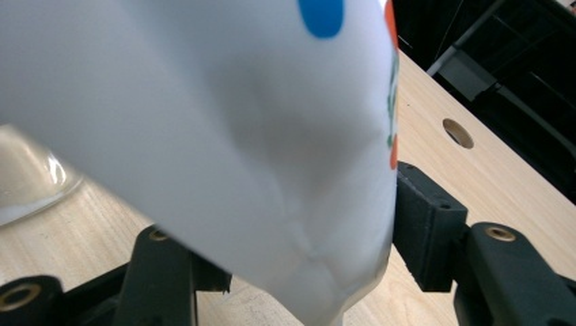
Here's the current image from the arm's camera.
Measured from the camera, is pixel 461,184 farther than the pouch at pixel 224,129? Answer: Yes
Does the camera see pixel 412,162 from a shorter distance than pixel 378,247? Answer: No
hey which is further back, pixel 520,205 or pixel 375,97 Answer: Pixel 520,205, by depth.
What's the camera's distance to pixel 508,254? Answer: Maybe 0.060 metres.
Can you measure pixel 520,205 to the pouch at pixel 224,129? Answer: Looks like 0.406 metres.
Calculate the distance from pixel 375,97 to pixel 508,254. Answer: Around 0.043 metres, point to point.
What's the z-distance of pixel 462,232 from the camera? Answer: The depth is 0.072 metres.
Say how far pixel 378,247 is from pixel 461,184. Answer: Best guess: 0.280 metres.
